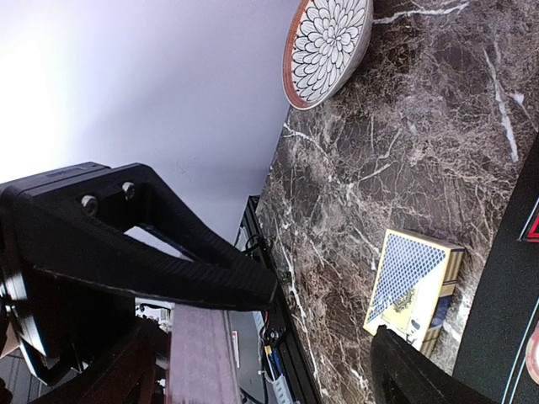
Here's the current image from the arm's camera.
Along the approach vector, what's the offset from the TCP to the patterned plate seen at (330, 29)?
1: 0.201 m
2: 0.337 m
2
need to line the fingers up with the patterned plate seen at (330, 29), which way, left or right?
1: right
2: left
1
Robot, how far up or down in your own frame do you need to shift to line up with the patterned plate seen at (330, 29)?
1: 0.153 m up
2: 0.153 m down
1
